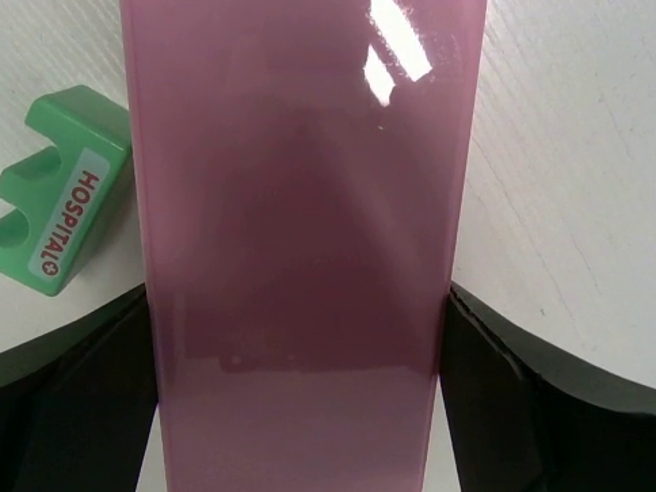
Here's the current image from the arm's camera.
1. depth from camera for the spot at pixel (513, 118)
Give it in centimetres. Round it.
Around 18 centimetres.
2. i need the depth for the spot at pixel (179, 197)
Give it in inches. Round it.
Around 4 inches.
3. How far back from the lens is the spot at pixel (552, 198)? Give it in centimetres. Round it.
Around 19 centimetres.
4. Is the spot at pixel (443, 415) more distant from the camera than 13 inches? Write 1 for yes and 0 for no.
0
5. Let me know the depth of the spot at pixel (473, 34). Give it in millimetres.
Around 104 millimetres.
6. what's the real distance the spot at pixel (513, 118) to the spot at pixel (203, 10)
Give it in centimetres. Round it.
Around 12 centimetres.
